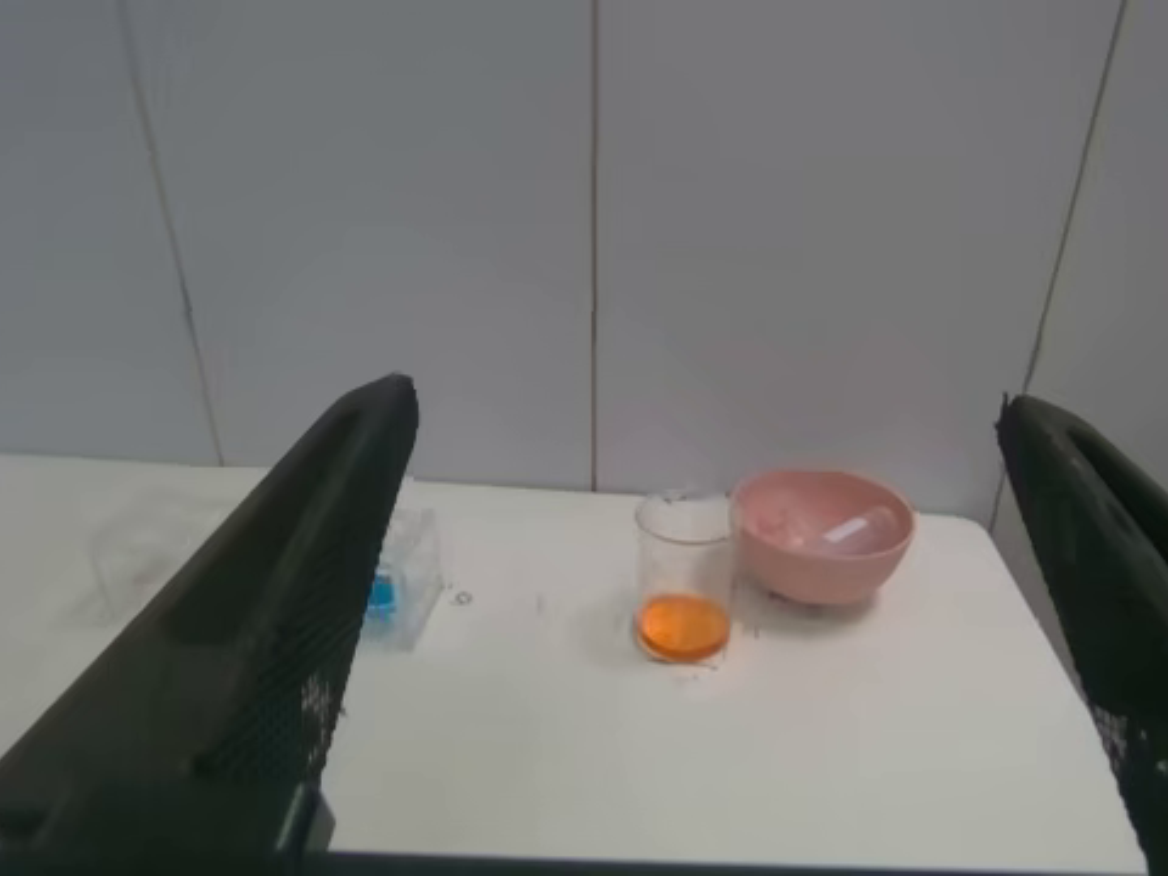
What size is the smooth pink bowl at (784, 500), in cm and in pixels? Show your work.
Physical span ≈ 14.7 cm
Edges: (734, 534), (909, 542)
Span in pixels = sqrt((909 - 734)^2 + (542 - 534)^2) = 175 px
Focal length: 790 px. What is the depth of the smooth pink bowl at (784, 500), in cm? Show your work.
Depth = focal length * physical span / span in pixels = 790 * 14.7 / 175 = 66.4 cm
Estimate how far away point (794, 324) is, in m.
0.719
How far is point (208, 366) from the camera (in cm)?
79.9
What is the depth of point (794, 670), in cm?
57.8
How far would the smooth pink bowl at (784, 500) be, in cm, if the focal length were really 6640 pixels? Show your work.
Depth = focal length * physical span / span in pixels = 6640 * 14.7 / 175 = 557.8 cm
